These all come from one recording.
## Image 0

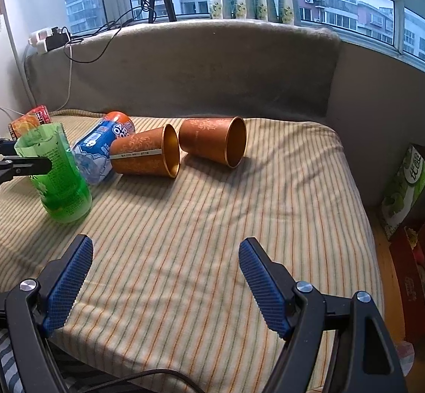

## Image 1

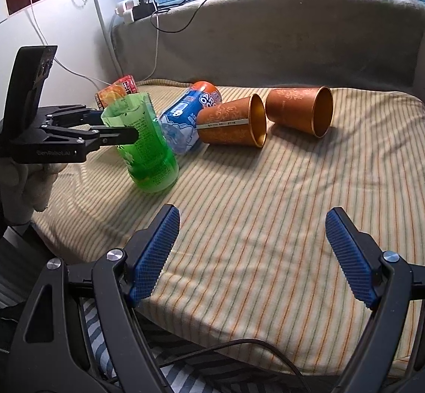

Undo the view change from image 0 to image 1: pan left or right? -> right
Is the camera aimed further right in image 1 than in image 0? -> no
